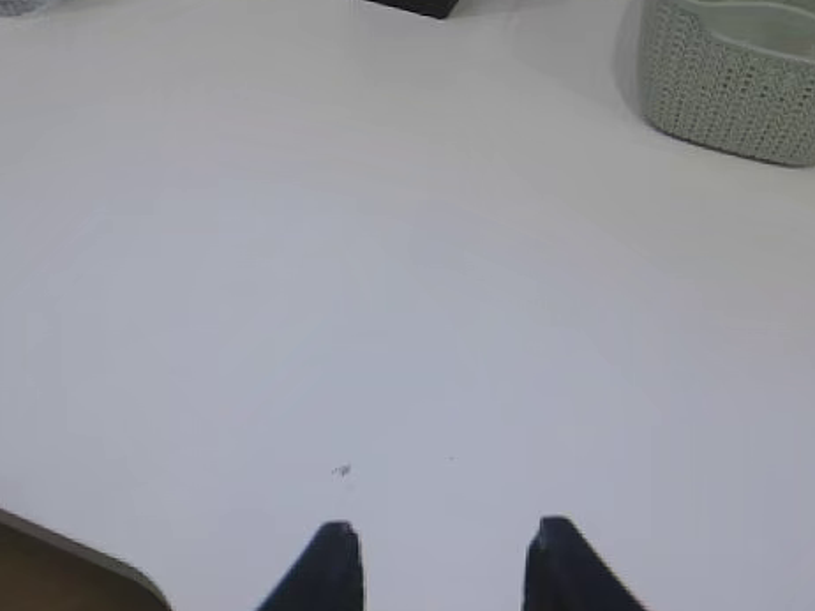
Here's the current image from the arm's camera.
How far do the fingertips need to slide left or right to match up with the basket located at <764, 66> in centimeters? -> right 18.1
in my own camera frame should I move up or down so I'm pointing straight at the basket located at <764, 66> -> up
What forward distance along the gripper's pointing direction separates the fingertips from the basket located at <764, 66> in centimeters? Digits only. -> 38.6
